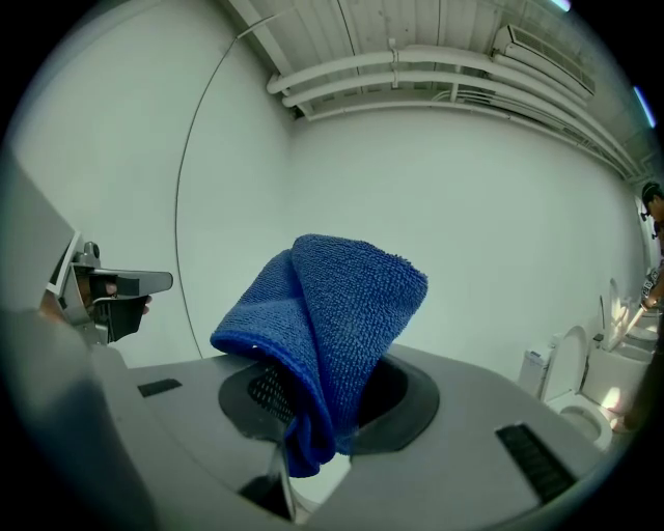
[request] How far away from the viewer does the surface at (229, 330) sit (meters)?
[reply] About 0.066 m.
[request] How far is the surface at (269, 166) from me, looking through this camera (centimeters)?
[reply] About 98.1 cm.
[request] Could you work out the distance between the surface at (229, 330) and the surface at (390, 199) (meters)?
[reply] About 1.111 m.
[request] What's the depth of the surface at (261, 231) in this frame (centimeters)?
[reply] About 94.3 cm.
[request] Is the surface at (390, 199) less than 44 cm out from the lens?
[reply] No.
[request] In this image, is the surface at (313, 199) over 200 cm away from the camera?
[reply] No.
